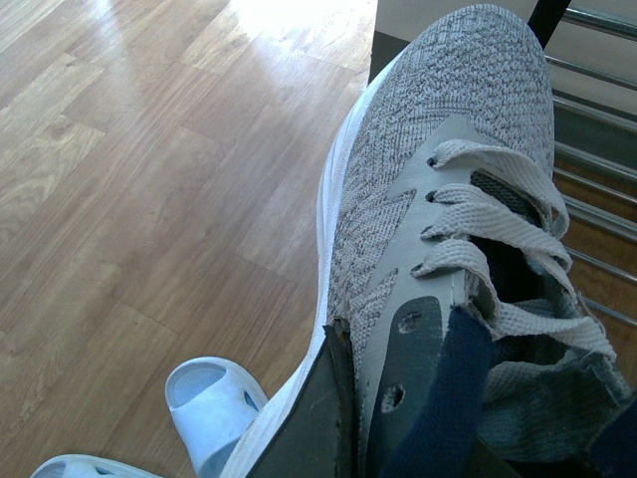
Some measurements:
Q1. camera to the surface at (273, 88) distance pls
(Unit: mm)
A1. Looks like 788 mm.

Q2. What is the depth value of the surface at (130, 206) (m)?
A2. It's roughly 0.671 m from the lens.

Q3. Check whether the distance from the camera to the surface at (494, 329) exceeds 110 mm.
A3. No.

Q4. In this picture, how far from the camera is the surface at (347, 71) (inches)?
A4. Roughly 31.5 in from the viewpoint.

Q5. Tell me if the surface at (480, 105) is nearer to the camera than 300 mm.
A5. Yes.

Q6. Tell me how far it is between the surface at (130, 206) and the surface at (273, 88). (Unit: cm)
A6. ~35.6 cm

